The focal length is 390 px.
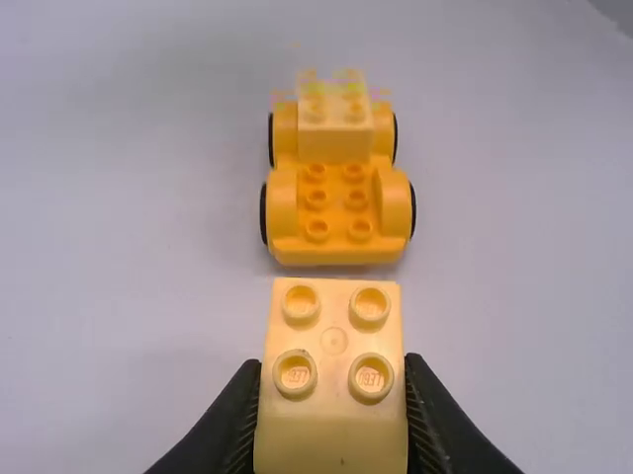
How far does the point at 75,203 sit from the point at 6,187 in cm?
3.9

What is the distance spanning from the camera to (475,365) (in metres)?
0.140

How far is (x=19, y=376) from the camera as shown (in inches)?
5.24

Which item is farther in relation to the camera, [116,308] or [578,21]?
[578,21]

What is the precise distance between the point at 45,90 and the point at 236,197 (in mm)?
157

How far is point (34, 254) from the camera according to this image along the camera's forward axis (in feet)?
0.537

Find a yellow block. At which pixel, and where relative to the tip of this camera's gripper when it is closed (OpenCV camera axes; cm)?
(336, 133), offset (0.4, -7.9, 6.5)

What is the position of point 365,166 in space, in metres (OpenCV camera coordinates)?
(0.018, -0.033, 0.170)

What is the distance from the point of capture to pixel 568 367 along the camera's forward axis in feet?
0.461

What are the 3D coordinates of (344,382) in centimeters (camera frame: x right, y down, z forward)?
(0.4, 3.1, 8.4)

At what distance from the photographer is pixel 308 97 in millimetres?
169

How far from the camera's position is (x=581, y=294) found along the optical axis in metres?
0.159

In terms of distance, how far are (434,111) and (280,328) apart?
0.623 ft

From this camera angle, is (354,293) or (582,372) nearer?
(354,293)

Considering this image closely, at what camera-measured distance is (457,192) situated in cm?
19.3

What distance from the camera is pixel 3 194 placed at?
0.602 ft

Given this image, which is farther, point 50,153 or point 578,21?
point 578,21

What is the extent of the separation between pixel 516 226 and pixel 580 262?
30 millimetres
